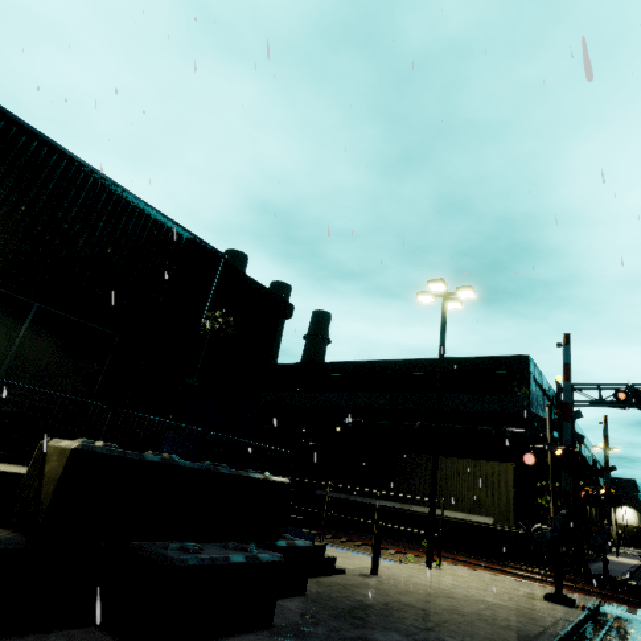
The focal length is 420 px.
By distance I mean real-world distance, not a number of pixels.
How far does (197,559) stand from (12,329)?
4869mm

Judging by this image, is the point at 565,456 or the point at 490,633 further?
the point at 565,456

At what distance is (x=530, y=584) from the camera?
45.3 ft

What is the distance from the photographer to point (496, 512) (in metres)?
19.3

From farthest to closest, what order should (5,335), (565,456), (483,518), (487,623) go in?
(483,518) > (565,456) > (487,623) > (5,335)

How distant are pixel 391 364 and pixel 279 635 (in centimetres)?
2557

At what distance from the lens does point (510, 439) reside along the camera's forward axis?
2291 centimetres

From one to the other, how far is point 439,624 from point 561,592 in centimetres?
615

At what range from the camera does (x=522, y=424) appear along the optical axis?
2398 cm

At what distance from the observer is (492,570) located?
49.0 ft

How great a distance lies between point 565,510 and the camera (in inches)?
470

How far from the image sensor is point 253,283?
70.6 feet

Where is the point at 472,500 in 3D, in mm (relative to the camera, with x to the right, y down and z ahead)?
(7304, 8385, 20073)

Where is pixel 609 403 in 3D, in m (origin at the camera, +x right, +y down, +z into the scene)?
(14.79, 4.19, 20.55)

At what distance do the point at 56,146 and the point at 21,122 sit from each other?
1.82ft

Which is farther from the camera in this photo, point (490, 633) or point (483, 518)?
point (483, 518)

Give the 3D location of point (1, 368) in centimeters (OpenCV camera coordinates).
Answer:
(-494, 70, 726)

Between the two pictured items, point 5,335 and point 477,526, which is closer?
point 5,335

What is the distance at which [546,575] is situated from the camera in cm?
1462

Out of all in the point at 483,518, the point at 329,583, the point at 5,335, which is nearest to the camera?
the point at 5,335

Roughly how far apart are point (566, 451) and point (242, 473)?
995 cm

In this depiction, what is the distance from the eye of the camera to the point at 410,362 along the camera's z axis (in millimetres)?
29911

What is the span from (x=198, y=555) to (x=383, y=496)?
19.0 meters
